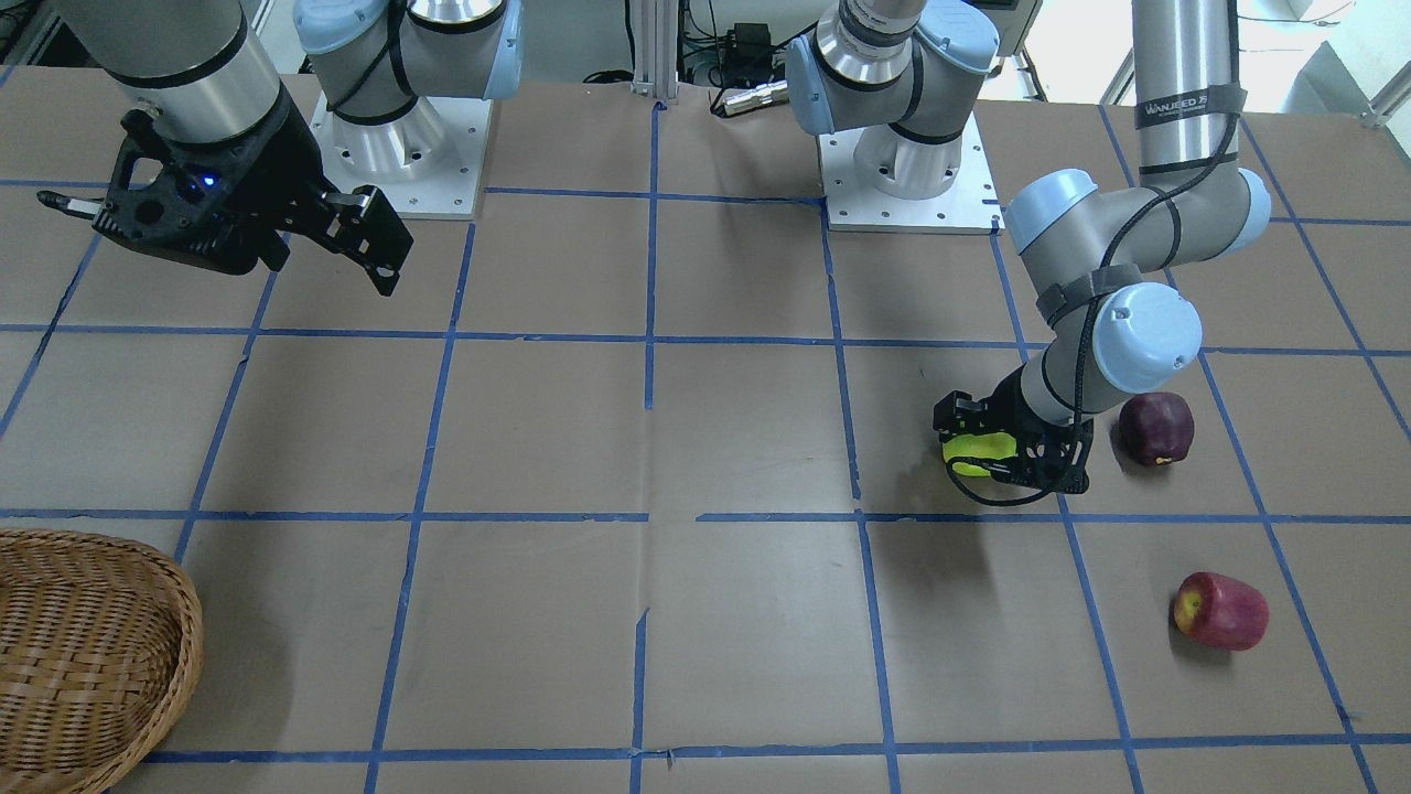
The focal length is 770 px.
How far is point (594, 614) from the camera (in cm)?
79.8
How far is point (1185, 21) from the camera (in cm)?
61.5
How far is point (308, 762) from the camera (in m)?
0.716
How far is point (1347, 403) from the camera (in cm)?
97.2
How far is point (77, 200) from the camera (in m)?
0.428
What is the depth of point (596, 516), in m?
0.849
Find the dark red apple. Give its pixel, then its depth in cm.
(1154, 427), 87.1 cm
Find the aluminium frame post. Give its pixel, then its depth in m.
(655, 20), 1.090 m
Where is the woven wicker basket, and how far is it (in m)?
(103, 639), 0.743 m
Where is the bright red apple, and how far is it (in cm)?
(1219, 610), 76.2 cm
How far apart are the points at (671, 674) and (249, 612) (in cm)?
43.3
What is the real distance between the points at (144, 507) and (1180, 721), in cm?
110.4
